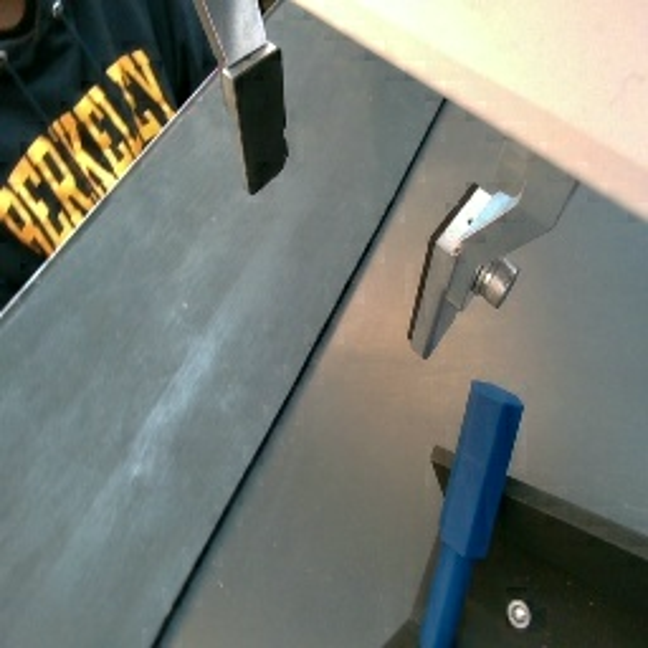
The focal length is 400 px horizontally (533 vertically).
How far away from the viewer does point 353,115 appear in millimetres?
431

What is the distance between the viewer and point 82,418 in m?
0.29

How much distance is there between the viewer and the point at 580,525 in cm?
15.9

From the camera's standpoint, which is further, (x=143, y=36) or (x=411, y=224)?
(x=143, y=36)

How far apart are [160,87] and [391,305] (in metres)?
0.47

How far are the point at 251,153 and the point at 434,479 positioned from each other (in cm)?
18.3

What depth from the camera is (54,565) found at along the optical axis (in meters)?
0.26

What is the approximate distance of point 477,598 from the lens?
0.649 ft

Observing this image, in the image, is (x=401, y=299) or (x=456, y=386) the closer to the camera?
(x=456, y=386)

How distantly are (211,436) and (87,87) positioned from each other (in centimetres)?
44.6

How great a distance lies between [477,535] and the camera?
16.9 centimetres

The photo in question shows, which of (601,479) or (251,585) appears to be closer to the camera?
(601,479)

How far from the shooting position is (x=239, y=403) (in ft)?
1.04

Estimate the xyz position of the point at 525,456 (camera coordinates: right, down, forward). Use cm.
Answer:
(12.2, 5.9, 23.0)

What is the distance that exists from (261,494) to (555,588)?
19.0cm

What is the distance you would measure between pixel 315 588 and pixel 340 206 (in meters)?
0.26

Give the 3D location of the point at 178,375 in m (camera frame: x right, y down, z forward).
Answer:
(-0.110, 0.031, 0.315)

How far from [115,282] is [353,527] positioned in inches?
9.39

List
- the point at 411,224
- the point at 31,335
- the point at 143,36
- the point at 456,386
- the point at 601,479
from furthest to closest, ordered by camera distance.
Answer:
the point at 143,36, the point at 411,224, the point at 31,335, the point at 456,386, the point at 601,479

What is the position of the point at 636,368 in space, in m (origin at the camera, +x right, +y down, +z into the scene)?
(0.187, 0.020, 0.228)

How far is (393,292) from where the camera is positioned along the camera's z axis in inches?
13.65

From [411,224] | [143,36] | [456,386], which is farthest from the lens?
[143,36]

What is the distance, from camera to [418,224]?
1.246 feet
